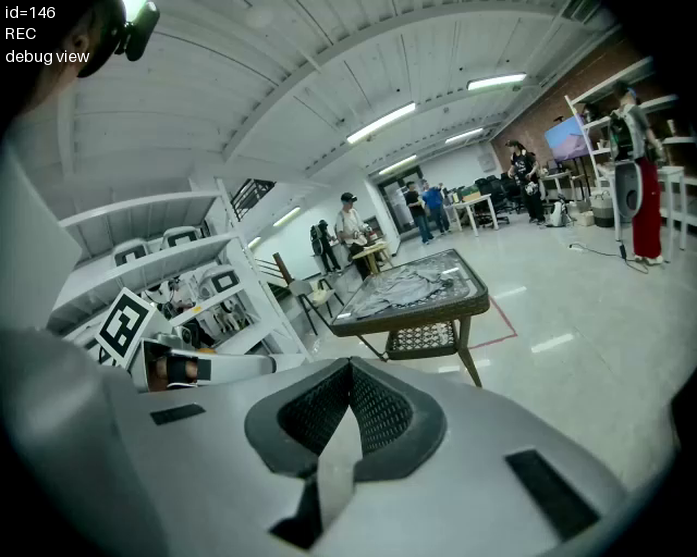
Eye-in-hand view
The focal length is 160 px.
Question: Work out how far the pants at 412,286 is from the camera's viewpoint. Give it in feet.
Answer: 2.2

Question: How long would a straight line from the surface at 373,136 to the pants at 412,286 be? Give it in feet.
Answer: 10.4

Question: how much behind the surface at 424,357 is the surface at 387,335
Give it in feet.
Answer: 2.6

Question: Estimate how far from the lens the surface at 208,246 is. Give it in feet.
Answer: 3.5

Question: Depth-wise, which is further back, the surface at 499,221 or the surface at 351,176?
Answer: surface at 351,176

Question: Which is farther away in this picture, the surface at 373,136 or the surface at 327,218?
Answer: surface at 327,218

